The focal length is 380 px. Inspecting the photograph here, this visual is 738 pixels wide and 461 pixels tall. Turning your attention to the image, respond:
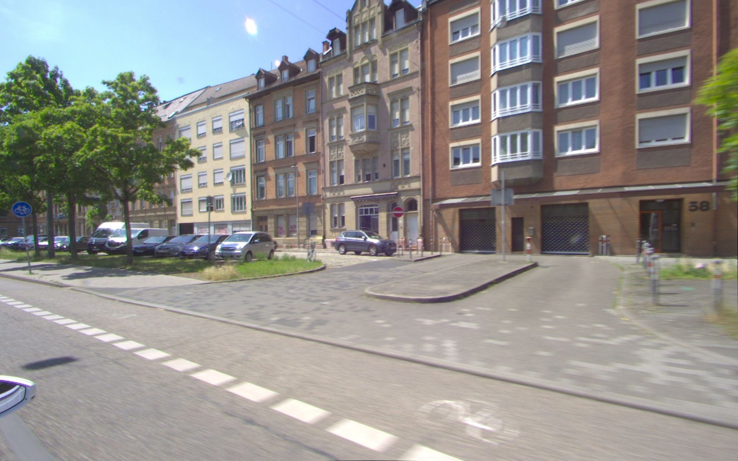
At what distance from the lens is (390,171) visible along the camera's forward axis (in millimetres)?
28434

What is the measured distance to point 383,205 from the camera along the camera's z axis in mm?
28908

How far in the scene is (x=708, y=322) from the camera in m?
5.92

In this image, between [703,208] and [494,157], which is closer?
[703,208]

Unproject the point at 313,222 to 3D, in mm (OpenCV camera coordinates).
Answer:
(-5028, -1346, 34072)

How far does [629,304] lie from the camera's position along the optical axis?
7567 mm

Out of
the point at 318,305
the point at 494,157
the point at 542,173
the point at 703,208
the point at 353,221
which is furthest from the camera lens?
the point at 353,221

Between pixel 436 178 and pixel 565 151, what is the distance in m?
7.90

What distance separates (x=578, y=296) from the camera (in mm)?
8995

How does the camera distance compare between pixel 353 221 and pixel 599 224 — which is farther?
pixel 353 221

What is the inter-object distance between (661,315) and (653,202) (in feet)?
55.4

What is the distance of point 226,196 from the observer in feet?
133

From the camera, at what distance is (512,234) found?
923 inches

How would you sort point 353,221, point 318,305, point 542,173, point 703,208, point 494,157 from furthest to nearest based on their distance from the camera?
point 353,221
point 494,157
point 542,173
point 703,208
point 318,305

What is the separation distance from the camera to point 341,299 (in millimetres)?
8995

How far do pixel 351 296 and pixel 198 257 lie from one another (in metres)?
13.8

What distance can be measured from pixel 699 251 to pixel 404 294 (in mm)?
18040

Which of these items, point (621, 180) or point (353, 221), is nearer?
point (621, 180)

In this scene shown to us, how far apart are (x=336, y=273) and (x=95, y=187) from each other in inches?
527

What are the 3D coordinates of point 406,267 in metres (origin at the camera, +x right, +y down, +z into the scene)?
(1.63, 1.27, 16.81)

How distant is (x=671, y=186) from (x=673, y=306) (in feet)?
50.1

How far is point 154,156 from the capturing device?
17.1 meters

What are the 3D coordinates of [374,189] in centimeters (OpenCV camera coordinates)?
(36, -356, 2946)
